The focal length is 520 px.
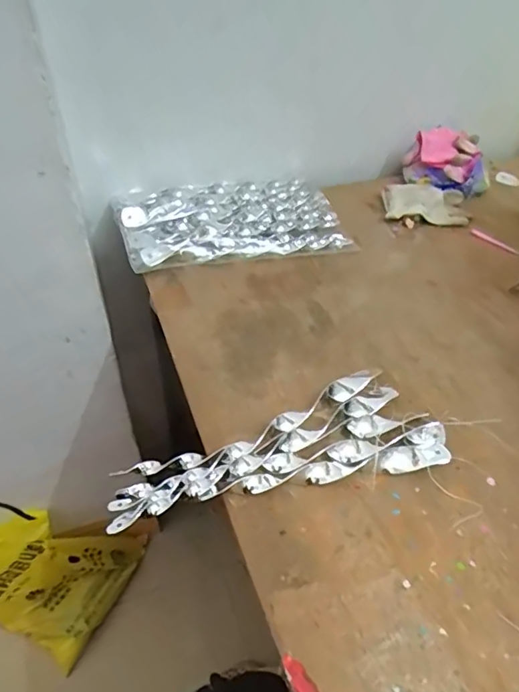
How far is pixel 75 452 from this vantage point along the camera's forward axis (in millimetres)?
894

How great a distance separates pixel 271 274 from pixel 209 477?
0.32 metres

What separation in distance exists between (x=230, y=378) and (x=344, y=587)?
226 mm

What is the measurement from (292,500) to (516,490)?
0.652ft

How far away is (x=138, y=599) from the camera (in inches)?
43.10

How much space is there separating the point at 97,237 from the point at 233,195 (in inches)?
8.51

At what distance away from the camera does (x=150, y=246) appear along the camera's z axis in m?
0.65

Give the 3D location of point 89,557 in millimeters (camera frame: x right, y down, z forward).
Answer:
(-333, 414, 1009)

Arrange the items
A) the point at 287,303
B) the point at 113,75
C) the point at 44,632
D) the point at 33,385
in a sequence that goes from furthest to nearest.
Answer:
the point at 44,632 → the point at 113,75 → the point at 33,385 → the point at 287,303

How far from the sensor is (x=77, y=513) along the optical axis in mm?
1001

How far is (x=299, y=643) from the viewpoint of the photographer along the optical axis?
1.169ft

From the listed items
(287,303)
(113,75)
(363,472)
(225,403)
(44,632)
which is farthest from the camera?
(44,632)

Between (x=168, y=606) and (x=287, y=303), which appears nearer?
(x=287, y=303)

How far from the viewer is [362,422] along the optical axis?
18.68 inches

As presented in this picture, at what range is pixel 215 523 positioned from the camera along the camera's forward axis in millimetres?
1163

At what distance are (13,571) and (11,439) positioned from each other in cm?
27.7

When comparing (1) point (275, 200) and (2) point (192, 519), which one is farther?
(2) point (192, 519)

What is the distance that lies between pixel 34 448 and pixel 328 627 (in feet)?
2.06

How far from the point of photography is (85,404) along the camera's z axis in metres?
0.82

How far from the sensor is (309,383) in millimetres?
536

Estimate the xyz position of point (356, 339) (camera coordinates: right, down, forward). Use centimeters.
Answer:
(11.1, -0.7, 59.0)

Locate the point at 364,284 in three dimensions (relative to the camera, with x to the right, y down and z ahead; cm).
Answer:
(13.3, -7.8, 65.5)

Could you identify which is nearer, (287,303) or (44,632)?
(287,303)
